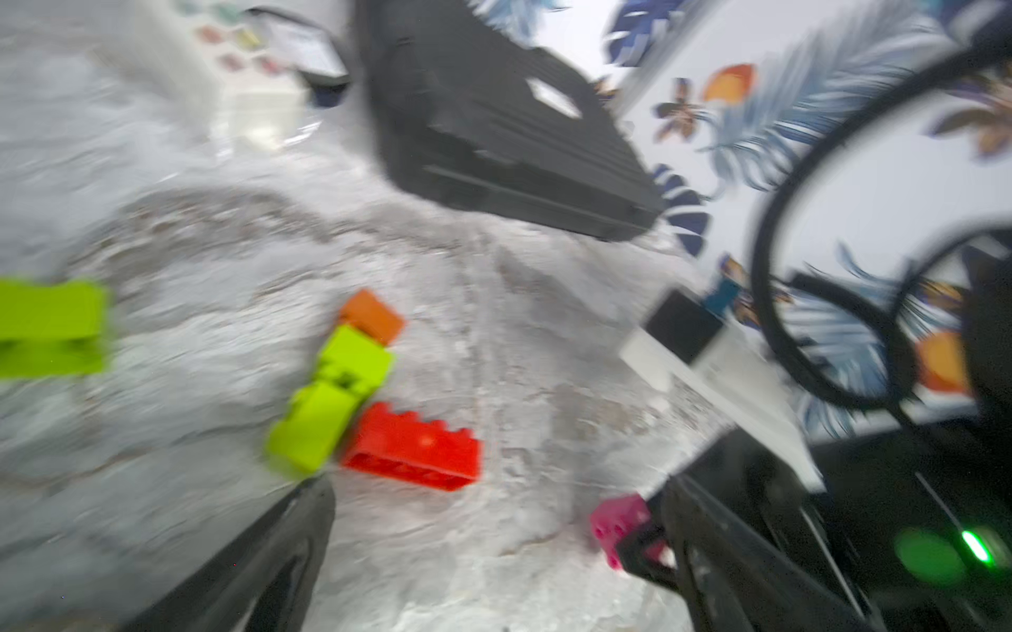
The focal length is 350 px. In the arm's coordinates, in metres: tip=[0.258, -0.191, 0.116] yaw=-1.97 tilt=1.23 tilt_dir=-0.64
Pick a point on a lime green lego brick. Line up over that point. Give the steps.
Lime green lego brick: pixel (303, 437)
Spot straight below the gripper: (367, 546)
Error right in the image: about -0.044 m
Error up in the image: about 0.029 m
Image right, in the arm's axes = (cos(yaw), sin(yaw)) = (cos(-1.97), sin(-1.97)) = (-0.389, -0.921)
Image up, in the arm's axes = (-sin(yaw), cos(yaw)) = (0.921, -0.389)
Move = error right * image right + error up * image up = -0.044 * (-0.389, -0.921) + 0.029 * (0.921, -0.389) = (0.044, 0.029) m
Target = tip + move = (0.258, -0.191) + (0.044, 0.029) = (0.302, -0.162) m
Distance to move = sqrt(0.044^2 + 0.029^2) = 0.053 m
Lined up already (within 0.02 m)? 0.053 >= 0.02, so no
